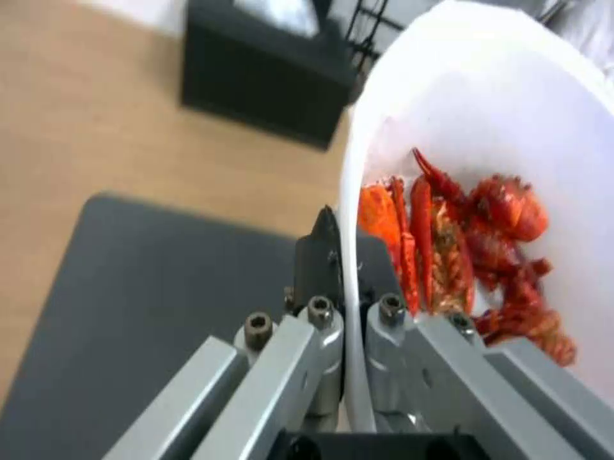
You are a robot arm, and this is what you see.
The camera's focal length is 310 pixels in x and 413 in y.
Camera distance of point (289, 257) in millimeters? Tell me briefly.
Maybe 331 mm.

How far is point (83, 270) from where the picture was taken in millimeters? Tell me briefly.
Point (83, 270) sits about 249 mm away.

Is point (156, 265) further away from the camera than point (153, 94)?
No

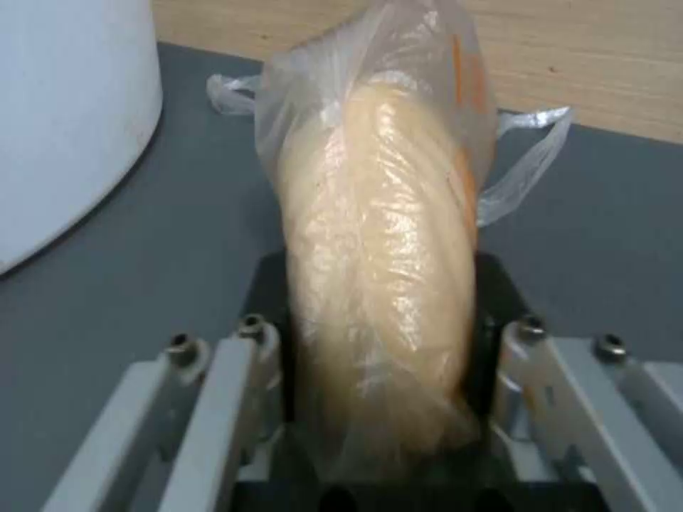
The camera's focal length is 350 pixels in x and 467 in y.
Camera distance of point (278, 23) in millimeters? Tell me briefly.
Maybe 251 mm.

